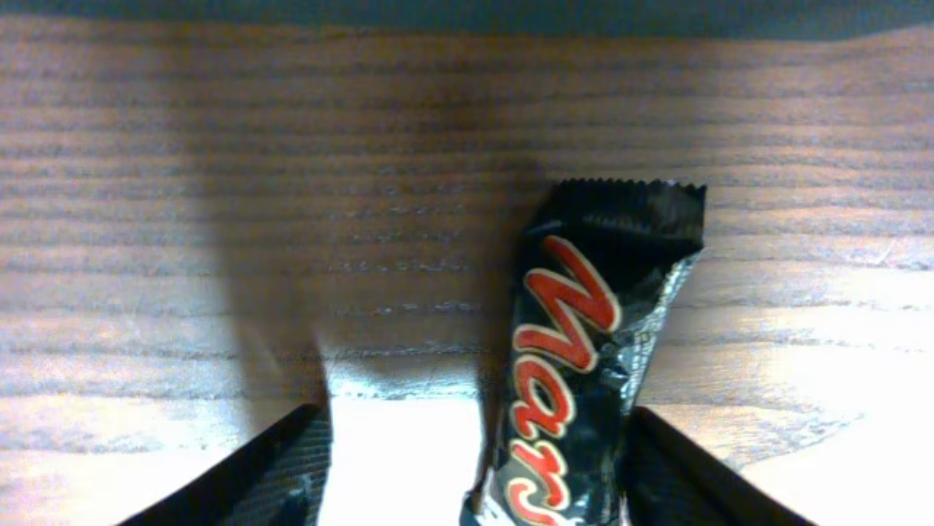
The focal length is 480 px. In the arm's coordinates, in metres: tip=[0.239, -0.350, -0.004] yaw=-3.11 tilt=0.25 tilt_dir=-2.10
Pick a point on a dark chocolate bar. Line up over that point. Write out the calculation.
Dark chocolate bar: at (610, 246)
Going straight down, the gripper lands at: (463, 419)
Offset right in the picture: about 0.020 m
Offset up in the picture: about 0.040 m
Picture right, in the arm's axes = (cos(yaw), sin(yaw)) = (cos(-3.11), sin(-3.11)) = (-1.000, -0.032)
Picture up, in the arm's axes = (-sin(yaw), cos(yaw)) = (0.032, -1.000)
Move = offset right * picture right + offset up * picture up = 0.020 * (-1.000, -0.032) + 0.040 * (0.032, -1.000) = (-0.019, -0.041) m
Target = tip + move = (0.239, -0.350) + (-0.019, -0.041) = (0.220, -0.391) m
Length of the move = sqrt((-0.019)^2 + (-0.041)^2) = 0.045 m
Lined up already (within 0.02 m)? 0.045 >= 0.02, so no
